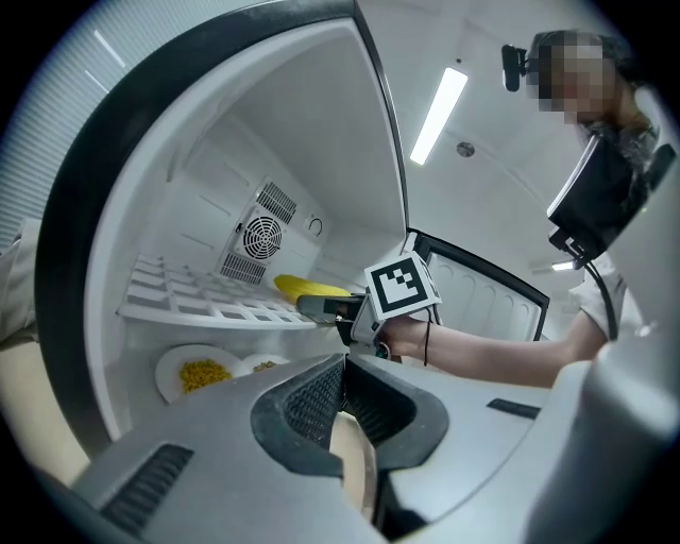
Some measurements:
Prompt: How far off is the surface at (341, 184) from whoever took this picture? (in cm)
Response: 25.8 cm

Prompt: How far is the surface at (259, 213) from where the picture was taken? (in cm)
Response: 25.8 cm

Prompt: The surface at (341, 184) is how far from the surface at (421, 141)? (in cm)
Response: 198.1 cm

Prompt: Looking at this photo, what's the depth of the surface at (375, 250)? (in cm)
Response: 37.2 cm

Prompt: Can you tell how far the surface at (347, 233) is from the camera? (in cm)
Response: 40.9 cm

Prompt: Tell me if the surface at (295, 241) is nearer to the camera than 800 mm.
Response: yes

